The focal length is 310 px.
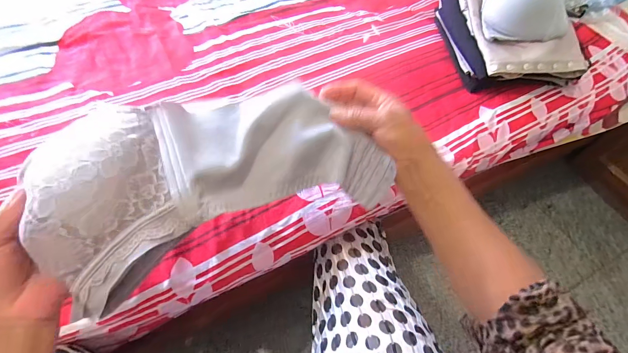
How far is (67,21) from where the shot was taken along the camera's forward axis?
26.78 inches

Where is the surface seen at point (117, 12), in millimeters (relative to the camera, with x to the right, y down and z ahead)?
(-440, -367, 697)

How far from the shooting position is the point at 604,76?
0.667 m

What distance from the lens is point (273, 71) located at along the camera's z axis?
0.633 m

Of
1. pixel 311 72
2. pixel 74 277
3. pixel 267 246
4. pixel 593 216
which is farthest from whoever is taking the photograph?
pixel 593 216

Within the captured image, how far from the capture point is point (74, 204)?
23.9cm

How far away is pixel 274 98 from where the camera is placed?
33.7cm

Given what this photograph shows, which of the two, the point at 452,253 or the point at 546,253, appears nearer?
the point at 452,253

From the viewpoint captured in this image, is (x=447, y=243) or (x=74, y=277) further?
(x=447, y=243)

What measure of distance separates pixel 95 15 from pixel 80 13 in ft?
0.113

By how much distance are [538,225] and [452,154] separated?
66.1 cm

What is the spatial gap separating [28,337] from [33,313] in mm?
18

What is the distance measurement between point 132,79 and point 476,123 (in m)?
0.658

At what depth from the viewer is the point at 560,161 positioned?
1.034m

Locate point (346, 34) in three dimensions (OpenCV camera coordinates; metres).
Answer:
(0.073, -0.320, 0.704)

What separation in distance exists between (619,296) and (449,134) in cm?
84.0

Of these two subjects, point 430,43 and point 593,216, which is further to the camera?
point 593,216

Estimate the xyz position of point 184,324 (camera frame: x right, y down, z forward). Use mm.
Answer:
(-338, 386, 812)

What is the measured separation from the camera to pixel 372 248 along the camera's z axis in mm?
523

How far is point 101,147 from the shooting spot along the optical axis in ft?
0.855

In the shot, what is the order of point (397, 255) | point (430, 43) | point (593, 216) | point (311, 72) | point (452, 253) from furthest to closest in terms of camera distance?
point (593, 216) → point (397, 255) → point (430, 43) → point (311, 72) → point (452, 253)

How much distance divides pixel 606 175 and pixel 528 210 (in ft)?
1.007

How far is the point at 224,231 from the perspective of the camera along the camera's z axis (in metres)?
0.470
